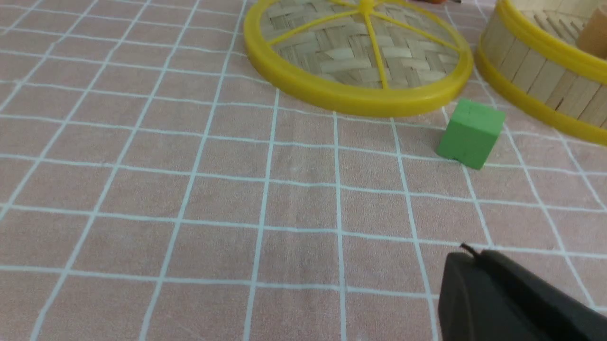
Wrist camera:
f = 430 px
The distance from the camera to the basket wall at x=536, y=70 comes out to 36.8 cm.
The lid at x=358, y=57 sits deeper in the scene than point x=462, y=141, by 5.5 cm.
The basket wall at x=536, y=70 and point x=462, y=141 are 11.8 cm apart.
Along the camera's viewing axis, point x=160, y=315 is 21.4 cm out.
